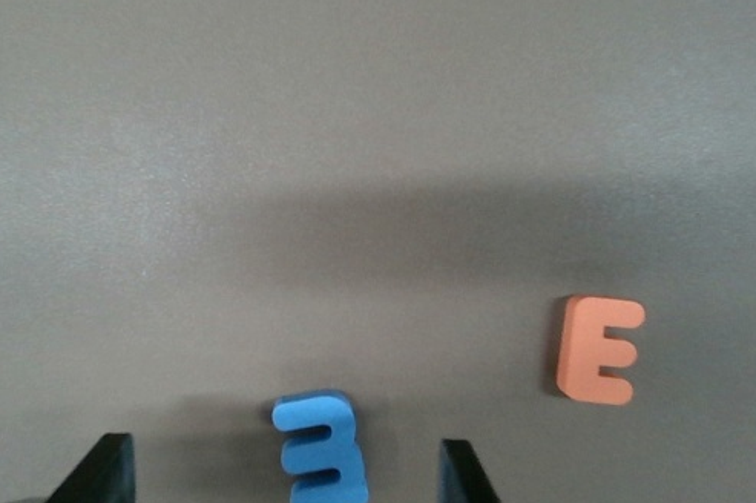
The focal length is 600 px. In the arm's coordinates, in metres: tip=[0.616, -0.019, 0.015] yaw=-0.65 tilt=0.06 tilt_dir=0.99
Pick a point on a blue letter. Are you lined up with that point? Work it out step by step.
Blue letter: at (322, 454)
Where the gripper would land: (289, 452)
Error right in the picture: about 0.009 m
Error up in the picture: about -0.001 m
Picture right, in the arm's axes = (cos(yaw), sin(yaw)) = (cos(-0.65), sin(-0.65)) = (0.796, -0.605)
Picture up, in the arm's axes = (-sin(yaw), cos(yaw)) = (0.605, 0.796)
Move = error right * picture right + error up * picture up = 0.009 * (0.796, -0.605) + (-0.001) * (0.605, 0.796) = (0.007, -0.006) m
Goal = tip + move = (0.616, -0.019) + (0.007, -0.006) = (0.623, -0.025) m
Length of the move = sqrt(0.007^2 + (-0.006)^2) = 0.009 m
Lined up (within 0.02 m)? 0.009 < 0.02, so yes
